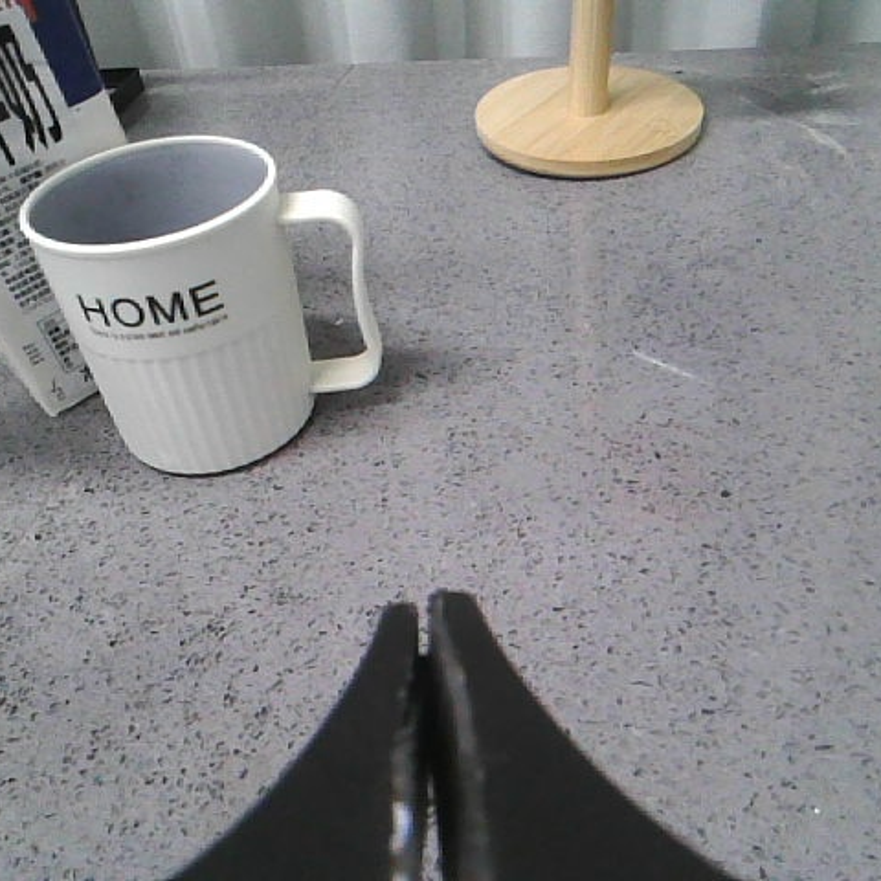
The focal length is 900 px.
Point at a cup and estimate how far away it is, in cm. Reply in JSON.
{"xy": [158, 243], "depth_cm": 26.8}
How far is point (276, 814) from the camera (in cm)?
7.0
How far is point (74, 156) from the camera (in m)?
0.323
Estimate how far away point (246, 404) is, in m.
0.315
